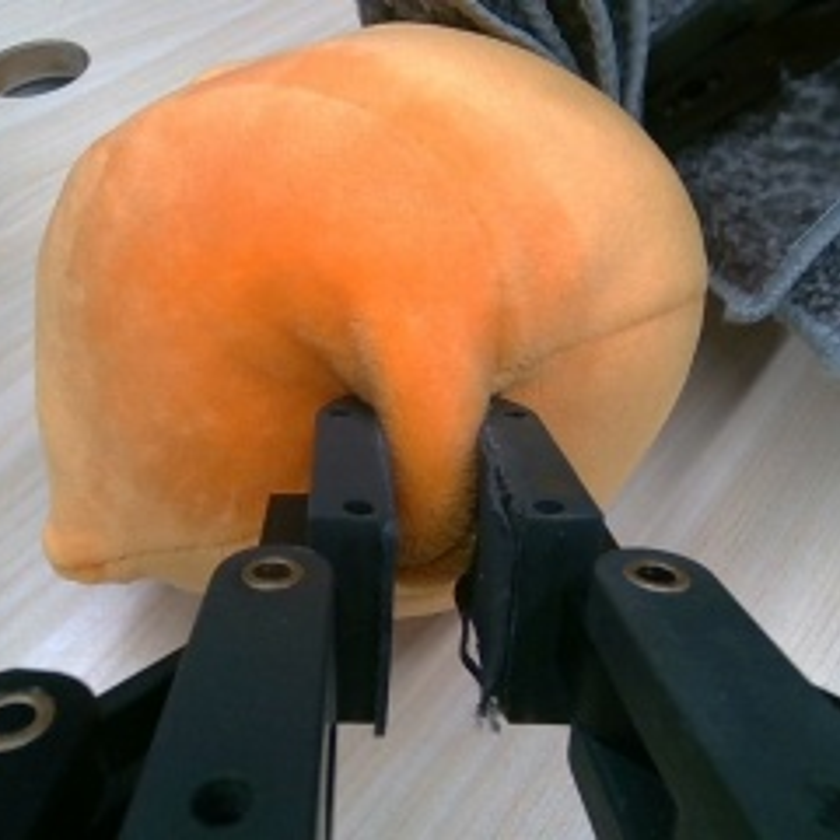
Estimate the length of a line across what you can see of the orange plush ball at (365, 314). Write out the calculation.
Actual size ~ 10.6 cm
Endpoints: (36, 282), (694, 347)
Apparent size = sqrt((694 - 36)**2 + (347 - 282)**2) = 661 px
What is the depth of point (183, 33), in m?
0.352
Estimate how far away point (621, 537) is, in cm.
19.1
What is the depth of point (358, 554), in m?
0.076
